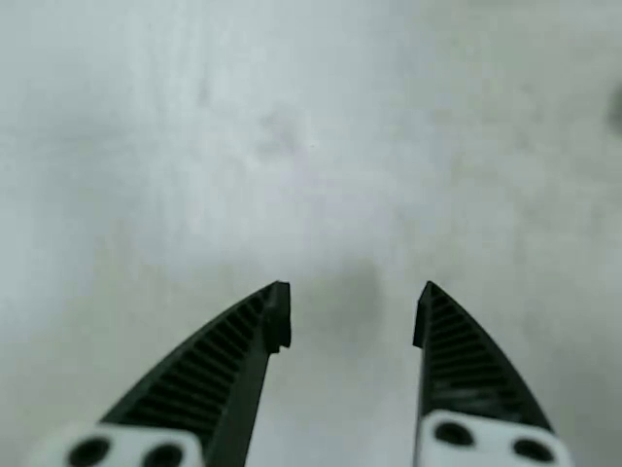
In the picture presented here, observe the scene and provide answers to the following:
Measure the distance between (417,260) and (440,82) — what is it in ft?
0.222

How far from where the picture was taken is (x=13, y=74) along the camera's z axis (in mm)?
196

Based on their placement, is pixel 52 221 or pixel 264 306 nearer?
pixel 264 306

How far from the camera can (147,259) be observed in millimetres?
167

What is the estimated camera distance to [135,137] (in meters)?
0.179

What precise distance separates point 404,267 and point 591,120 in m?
0.083

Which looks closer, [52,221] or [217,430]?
[217,430]

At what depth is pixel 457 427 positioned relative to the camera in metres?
0.073

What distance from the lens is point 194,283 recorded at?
0.162 m

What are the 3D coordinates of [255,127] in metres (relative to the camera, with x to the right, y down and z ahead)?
(-0.022, -0.041, 0.172)

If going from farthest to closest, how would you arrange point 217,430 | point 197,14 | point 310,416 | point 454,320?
point 197,14 → point 310,416 → point 454,320 → point 217,430

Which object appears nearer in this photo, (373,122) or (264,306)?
(264,306)

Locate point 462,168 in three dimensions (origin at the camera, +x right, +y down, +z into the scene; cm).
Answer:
(5.3, -2.3, 15.6)

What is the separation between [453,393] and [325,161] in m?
0.100

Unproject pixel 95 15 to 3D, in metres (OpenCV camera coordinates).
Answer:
(-0.096, -0.097, 0.196)

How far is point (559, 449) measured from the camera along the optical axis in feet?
0.227

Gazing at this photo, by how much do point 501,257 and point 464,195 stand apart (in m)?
0.025

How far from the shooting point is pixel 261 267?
0.160 meters

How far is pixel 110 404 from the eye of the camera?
157 mm

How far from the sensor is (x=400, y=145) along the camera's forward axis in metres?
0.161

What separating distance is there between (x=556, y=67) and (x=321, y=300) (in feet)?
0.390

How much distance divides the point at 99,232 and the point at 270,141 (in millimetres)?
76

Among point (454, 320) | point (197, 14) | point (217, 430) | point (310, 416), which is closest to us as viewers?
point (217, 430)
